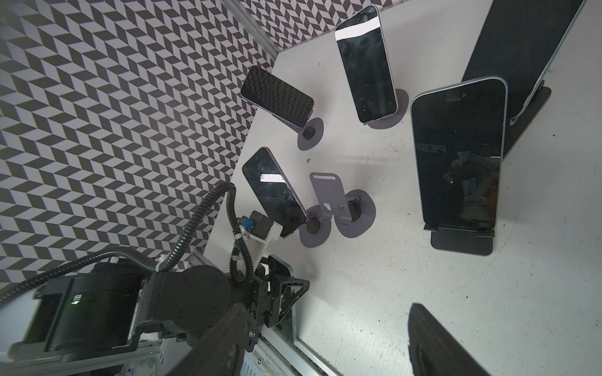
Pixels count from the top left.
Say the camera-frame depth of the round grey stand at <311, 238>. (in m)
Roughly 0.421 metres.

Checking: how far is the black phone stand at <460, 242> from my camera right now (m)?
Roughly 0.276 metres.

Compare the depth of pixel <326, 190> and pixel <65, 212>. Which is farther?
Pixel <65, 212>.

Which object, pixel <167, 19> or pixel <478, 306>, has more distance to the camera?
Pixel <167, 19>.

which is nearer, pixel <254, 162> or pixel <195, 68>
Pixel <254, 162>.

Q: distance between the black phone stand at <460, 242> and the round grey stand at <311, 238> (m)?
Roughly 0.245 metres.

